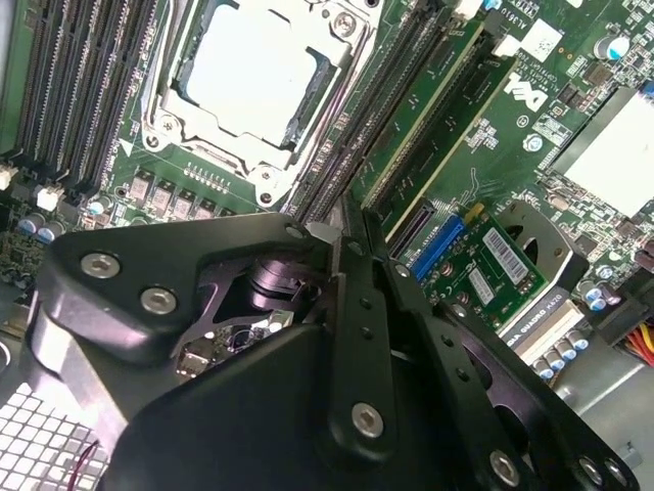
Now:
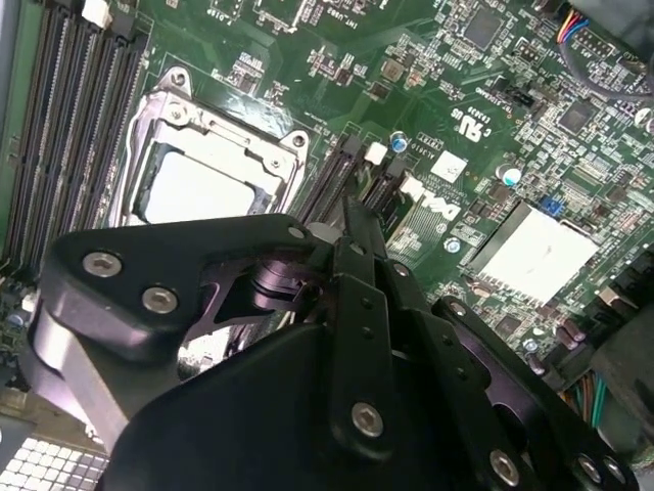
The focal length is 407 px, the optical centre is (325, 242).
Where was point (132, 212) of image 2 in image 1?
[170, 88]
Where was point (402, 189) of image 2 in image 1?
[495, 53]
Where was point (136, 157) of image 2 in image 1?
[179, 14]
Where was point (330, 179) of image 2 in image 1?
[403, 52]
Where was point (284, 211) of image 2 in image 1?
[347, 92]
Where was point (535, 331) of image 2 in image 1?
[612, 256]
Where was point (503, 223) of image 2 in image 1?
[593, 116]
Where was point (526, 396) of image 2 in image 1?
on the gripper
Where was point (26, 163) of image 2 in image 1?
[47, 18]
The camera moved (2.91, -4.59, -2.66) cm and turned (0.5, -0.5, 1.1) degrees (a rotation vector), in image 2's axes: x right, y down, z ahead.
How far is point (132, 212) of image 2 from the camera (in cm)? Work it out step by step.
Match in image 1: (170, 88)
Lens distortion: small
Without the rotation = (170, 88) rotated by (-0.5, 0.5, -1.1) degrees = (172, 95)
Parallax in y = 95 - 212 = -117 px
Pixels from centre = 95 - 242 = -147 px
Depth = (focal length × move down - pixels from centre × move ahead) / parallax = (407 × (-4.59) - (-147) × (-2.66)) / (-117) = (-1868.13 - 391.02) / (-117) = -2259.15 / (-117) = 19.3 cm
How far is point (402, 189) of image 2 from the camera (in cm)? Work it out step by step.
Match in image 1: (495, 53)
Lens distortion: small
Without the rotation = (495, 53) rotated by (-0.5, 0.5, -1.1) degrees = (495, 53)
Parallax in y = 53 - 189 = -136 px
Pixels from centre = 53 - 242 = -189 px
Depth = (focal length × move down - pixels from centre × move ahead) / parallax = (407 × (-4.59) - (-189) × (-2.66)) / (-136) = (-1868.13 - 502.74) / (-136) = -2370.87 / (-136) = 17.4 cm
